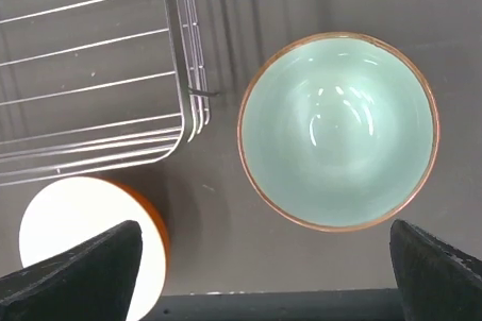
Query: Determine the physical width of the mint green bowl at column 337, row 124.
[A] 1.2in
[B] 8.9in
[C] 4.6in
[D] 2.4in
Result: C
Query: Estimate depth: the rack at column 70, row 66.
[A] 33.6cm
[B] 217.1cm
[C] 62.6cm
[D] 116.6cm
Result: A
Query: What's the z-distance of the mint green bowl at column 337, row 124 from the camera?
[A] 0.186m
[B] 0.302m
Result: B
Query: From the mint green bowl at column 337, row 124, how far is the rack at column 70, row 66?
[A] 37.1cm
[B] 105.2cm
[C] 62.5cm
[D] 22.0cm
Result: D
